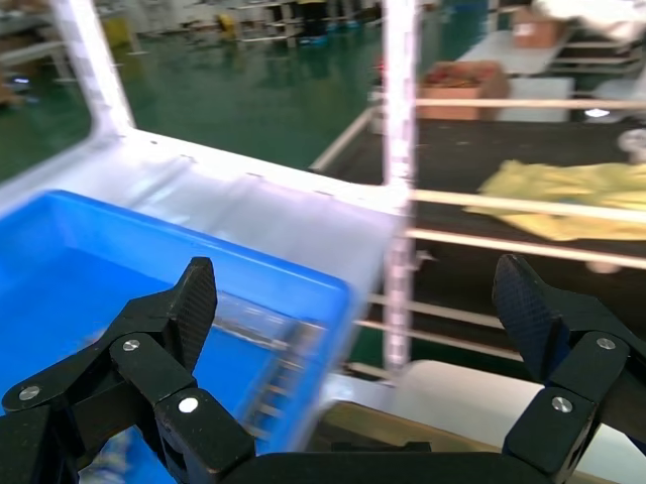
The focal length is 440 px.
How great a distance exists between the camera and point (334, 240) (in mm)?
542

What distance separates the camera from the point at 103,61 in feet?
2.132

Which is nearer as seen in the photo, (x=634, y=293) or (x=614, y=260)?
(x=614, y=260)

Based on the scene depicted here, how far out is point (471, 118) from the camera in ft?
5.124

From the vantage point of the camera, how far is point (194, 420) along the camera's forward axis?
82 mm

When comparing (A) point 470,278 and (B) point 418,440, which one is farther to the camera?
(A) point 470,278

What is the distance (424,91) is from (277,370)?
1344 mm

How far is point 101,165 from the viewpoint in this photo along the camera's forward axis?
2.131ft

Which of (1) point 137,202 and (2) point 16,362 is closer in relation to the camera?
(2) point 16,362

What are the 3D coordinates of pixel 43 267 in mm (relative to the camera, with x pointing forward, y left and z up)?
(474, 301, -28)

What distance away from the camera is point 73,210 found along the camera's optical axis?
1.547 feet

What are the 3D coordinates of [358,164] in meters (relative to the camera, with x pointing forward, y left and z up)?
(1.332, -0.108, 0.233)

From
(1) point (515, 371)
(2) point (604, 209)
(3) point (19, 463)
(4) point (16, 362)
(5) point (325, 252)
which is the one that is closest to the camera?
(3) point (19, 463)

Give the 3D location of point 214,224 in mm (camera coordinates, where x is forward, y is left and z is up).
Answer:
(557, 137, 22)

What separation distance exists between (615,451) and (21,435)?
0.753 m

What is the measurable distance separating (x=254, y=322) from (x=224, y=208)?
8.50 inches

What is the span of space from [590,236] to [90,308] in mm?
951

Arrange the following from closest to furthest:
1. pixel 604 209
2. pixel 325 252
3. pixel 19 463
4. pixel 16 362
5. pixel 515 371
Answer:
1. pixel 19 463
2. pixel 16 362
3. pixel 325 252
4. pixel 604 209
5. pixel 515 371

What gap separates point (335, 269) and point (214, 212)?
0.614 feet

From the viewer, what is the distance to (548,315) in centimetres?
11.8

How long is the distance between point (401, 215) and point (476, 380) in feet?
1.057

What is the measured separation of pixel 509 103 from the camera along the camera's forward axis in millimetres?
1459

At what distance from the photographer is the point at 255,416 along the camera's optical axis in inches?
13.64
